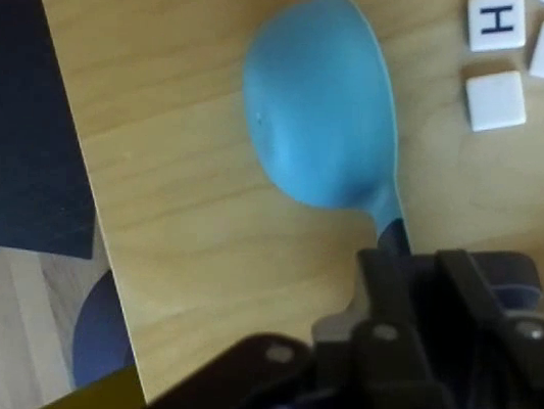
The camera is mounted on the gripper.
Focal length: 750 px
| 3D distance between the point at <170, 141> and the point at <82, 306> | 896mm |
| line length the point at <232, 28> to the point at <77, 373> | 954mm |
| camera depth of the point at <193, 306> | 302mm |
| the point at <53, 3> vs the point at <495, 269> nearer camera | the point at <495, 269> |
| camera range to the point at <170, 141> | 304mm |
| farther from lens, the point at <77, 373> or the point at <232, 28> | the point at <77, 373> |
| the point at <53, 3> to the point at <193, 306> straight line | 141mm |
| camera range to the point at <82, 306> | 1146mm |
